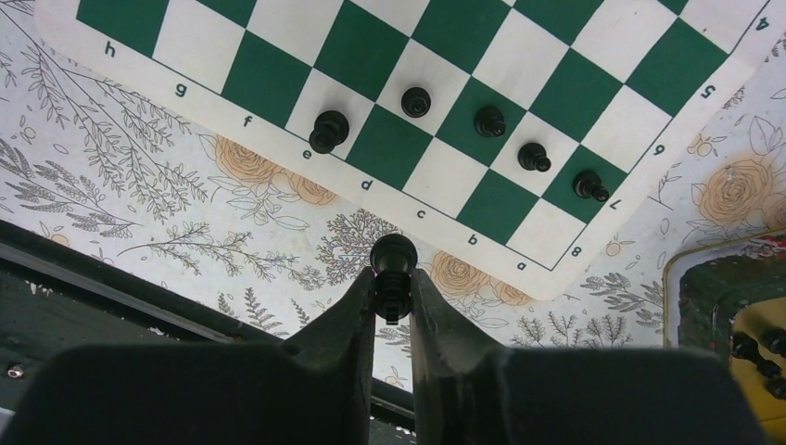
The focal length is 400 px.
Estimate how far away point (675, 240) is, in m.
0.25
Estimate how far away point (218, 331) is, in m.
0.28
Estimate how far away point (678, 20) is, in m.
0.20
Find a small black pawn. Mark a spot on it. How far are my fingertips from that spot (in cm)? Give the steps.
Where the fingertips would meet: at (394, 276), depth ≈ 14.9 cm
Small black pawn: at (489, 120), depth ≈ 21.3 cm
Ahead = object depth - fingertip depth = 21.3 - 14.9 = 6.4 cm
Right of the fingertips ≈ 5.0 cm
Down from the fingertips ≈ -7.5 cm
Total distance = √(ahead² + right² + down²) = √(6.4² + 5.0² + (-7.5)²) = 11.1 cm
